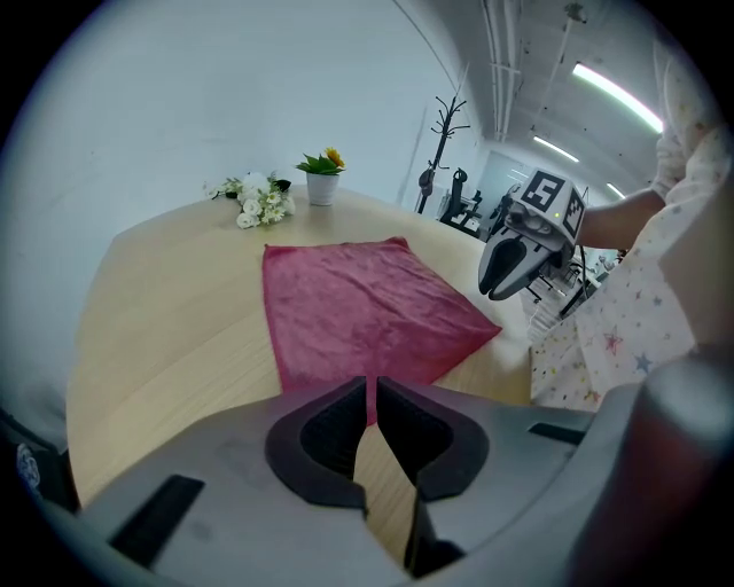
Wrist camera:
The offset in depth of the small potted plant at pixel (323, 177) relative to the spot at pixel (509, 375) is 0.275 metres.
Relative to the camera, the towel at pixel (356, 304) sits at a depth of 0.215 metres.
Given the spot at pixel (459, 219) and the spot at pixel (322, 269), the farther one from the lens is the spot at pixel (459, 219).
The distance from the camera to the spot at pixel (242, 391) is 0.112 metres.
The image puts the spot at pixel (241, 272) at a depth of 0.218 metres.
